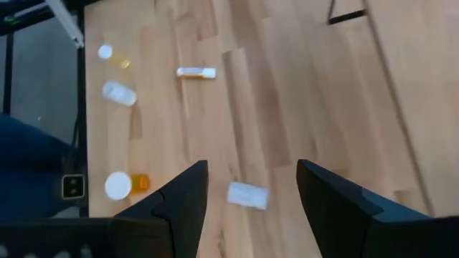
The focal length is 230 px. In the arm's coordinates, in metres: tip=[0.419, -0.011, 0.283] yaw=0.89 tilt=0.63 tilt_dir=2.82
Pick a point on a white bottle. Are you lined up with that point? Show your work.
White bottle: at (247, 193)
Going straight down, the gripper lands at: (285, 179)
Gap right in the image ≈ -0.059 m
Gap up in the image ≈ -0.023 m
Image right, in the arm's axes = (cos(yaw), sin(yaw)) = (cos(0.89), sin(0.89)) = (0.629, 0.777)
Image up, in the arm's axes = (-sin(yaw), cos(yaw)) = (-0.777, 0.629)
Move = gap right × image right + gap up × image up = -0.059 × (0.629, 0.777) + (-0.023) × (-0.777, 0.629) = (-0.019, -0.060) m
New position = tip + move = (0.419, -0.011) + (-0.019, -0.060) = (0.400, -0.071) m
Distance to move = √((-0.019)² + (-0.060)²) = 0.063 m
Lined up (within 0.02 m)? 0.063 ≥ 0.02, so no
